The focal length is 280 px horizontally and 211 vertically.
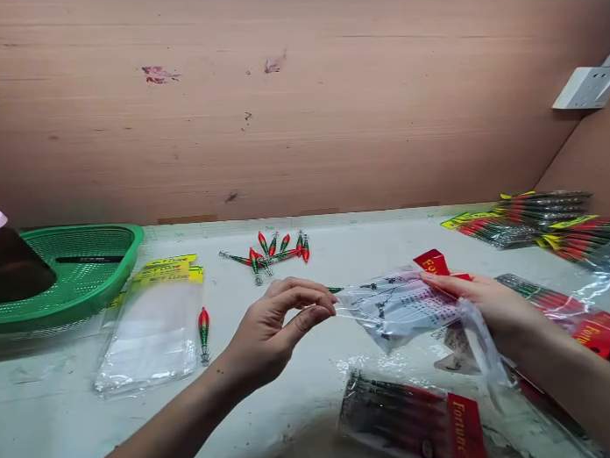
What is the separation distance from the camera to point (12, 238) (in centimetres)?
45.0

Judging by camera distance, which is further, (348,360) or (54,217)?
(54,217)

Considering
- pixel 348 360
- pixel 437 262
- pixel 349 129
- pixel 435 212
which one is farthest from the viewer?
pixel 435 212

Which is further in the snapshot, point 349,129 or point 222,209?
point 222,209

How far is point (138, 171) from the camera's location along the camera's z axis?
489mm

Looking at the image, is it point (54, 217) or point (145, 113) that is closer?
point (145, 113)

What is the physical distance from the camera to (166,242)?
60.6cm

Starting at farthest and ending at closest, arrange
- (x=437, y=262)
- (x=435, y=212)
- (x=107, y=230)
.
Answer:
(x=435, y=212) > (x=107, y=230) > (x=437, y=262)

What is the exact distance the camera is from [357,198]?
2.068 feet

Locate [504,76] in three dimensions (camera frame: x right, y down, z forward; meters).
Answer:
(0.350, -0.356, 0.462)

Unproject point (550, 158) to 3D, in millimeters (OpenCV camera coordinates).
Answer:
(555, -216, 631)

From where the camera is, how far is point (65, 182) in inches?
19.44

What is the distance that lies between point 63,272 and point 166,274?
0.749 ft

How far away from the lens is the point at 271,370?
0.243 m

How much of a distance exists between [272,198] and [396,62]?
38.3 centimetres

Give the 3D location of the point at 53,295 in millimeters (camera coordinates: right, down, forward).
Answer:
(-447, 154, 488)

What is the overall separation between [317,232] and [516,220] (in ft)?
1.512

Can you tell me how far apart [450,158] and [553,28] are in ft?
0.965

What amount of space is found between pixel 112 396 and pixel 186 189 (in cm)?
41.1

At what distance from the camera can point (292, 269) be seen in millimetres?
535

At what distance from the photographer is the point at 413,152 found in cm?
55.3

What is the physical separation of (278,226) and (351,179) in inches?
8.83

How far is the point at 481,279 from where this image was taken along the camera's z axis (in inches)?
11.60
